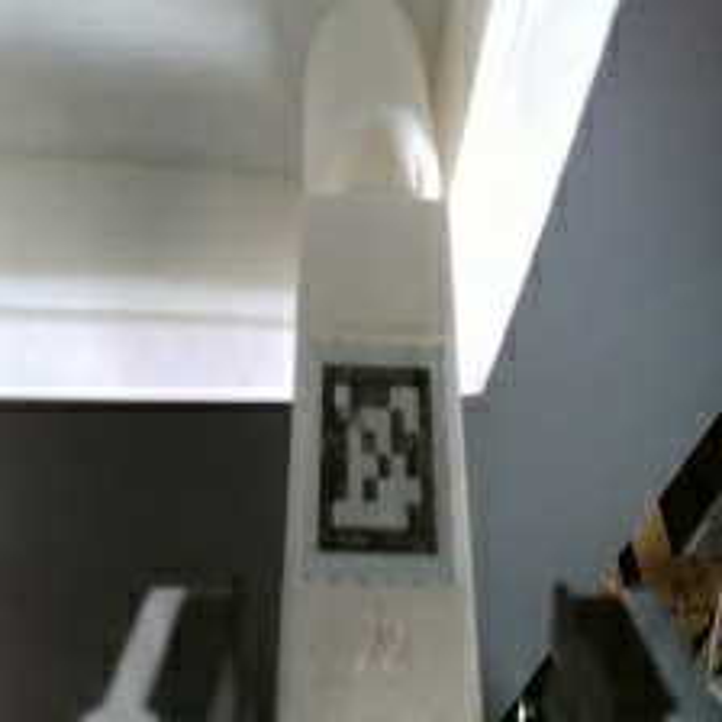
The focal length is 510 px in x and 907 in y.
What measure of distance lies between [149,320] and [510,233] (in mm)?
97

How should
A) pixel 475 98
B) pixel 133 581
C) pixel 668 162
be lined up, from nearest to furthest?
pixel 475 98 → pixel 668 162 → pixel 133 581

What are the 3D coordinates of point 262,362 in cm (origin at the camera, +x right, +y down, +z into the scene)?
(-3.0, 0.1, 14.9)

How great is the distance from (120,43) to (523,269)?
10.9cm

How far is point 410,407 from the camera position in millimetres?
94

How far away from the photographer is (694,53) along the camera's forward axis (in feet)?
0.492

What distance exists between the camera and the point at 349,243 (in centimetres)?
10.3

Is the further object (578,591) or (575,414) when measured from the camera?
(578,591)

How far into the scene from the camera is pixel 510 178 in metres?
0.124

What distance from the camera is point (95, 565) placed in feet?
0.839

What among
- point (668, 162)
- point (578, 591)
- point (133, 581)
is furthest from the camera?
point (578, 591)

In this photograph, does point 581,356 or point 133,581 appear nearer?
point 581,356

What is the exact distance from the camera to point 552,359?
214 millimetres

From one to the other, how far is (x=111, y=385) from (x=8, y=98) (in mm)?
49

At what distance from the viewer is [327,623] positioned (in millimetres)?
82

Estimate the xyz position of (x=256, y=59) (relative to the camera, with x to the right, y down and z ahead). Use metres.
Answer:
(-0.028, -0.043, 0.132)

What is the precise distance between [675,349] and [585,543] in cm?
10.5

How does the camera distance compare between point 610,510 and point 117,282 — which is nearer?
point 117,282

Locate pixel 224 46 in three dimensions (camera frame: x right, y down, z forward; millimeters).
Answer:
(-36, -44, 129)

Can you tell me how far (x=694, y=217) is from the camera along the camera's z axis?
0.183 m

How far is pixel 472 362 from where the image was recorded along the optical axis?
0.160 metres

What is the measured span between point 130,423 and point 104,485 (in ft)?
0.102

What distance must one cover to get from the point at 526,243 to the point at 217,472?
150mm
